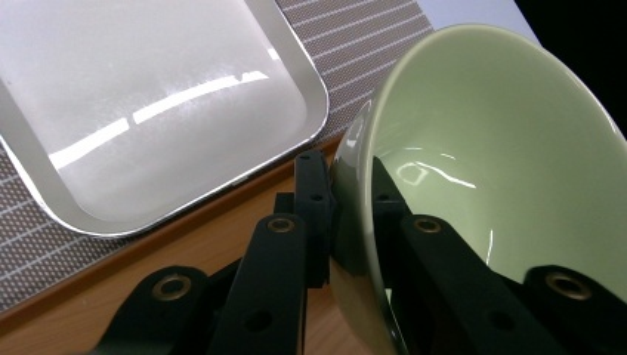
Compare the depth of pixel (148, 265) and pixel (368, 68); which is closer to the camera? pixel (148, 265)
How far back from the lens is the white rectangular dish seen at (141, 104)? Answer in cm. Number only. 16.5
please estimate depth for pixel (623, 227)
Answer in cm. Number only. 10.4
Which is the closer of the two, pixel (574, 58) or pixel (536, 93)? pixel (536, 93)
